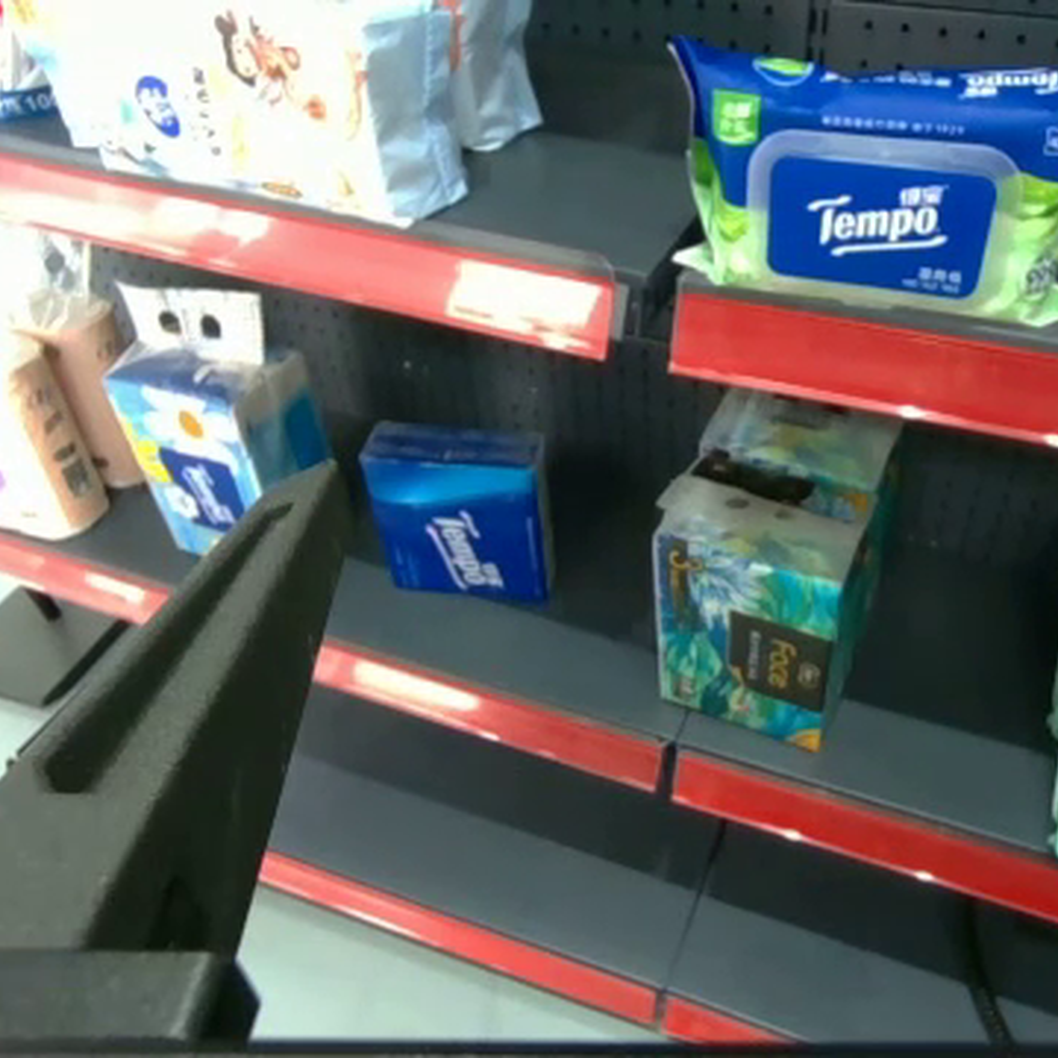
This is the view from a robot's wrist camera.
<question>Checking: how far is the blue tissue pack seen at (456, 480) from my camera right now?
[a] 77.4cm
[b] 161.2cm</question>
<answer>[a] 77.4cm</answer>
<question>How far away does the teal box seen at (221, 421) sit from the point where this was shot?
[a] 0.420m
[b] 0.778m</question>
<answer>[b] 0.778m</answer>
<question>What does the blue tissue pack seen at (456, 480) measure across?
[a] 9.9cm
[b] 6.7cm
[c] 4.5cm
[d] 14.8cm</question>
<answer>[d] 14.8cm</answer>
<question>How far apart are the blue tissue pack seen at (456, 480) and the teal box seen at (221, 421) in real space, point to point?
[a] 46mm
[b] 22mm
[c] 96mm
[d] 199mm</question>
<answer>[d] 199mm</answer>
